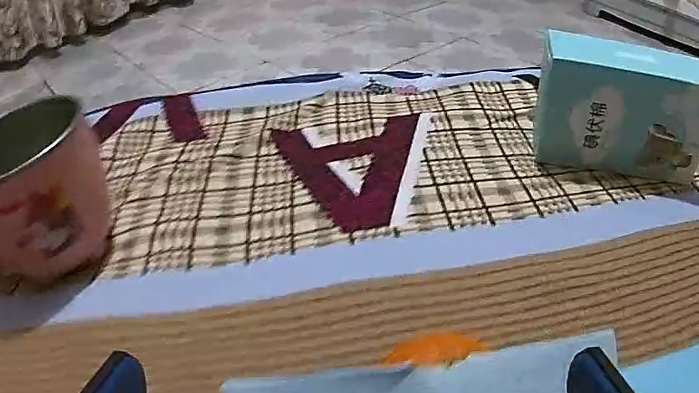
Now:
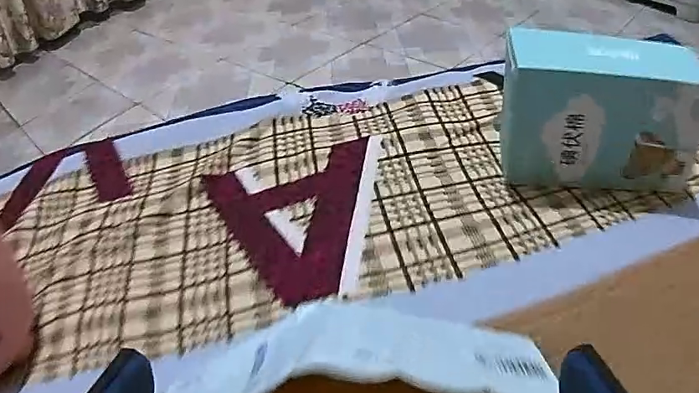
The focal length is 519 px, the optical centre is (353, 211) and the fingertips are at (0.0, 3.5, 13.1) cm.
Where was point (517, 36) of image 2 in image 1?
[555, 36]
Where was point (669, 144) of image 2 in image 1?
[678, 138]
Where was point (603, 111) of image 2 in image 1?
[624, 102]
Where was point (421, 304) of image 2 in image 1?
[460, 240]
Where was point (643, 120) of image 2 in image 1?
[656, 113]
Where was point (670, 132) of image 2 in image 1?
[679, 127]
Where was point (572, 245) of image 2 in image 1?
[589, 211]
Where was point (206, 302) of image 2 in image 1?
[272, 225]
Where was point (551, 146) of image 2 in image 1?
[577, 130]
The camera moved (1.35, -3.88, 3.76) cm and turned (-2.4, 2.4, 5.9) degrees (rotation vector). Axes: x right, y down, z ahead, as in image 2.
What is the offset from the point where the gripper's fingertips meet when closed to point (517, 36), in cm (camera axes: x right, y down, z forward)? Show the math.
Match in image 1: (555, 36)
Lens distortion: too large to triangulate
Depth by eye ≈ 24.1 cm
Right of the camera ≈ 8.3 cm
Down from the camera ≈ -8.8 cm
Offset = (right, down, depth) - fingertips = (8.3, -8.8, 24.1) - (0.0, 3.5, 13.1) = (8.3, -12.3, 11.0) cm
Would closing now pinch that exact spot? no
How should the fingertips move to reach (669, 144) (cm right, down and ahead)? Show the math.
Match in image 1: (678, 138)
Lens distortion: too large to triangulate
Depth by eye ≈ 22.9 cm
Right of the camera ≈ 16.2 cm
Down from the camera ≈ -3.4 cm
Offset = (right, down, depth) - fingertips = (16.2, -3.4, 22.9) - (0.0, 3.5, 13.1) = (16.2, -6.9, 9.8) cm
Would closing now pinch that exact spot? no
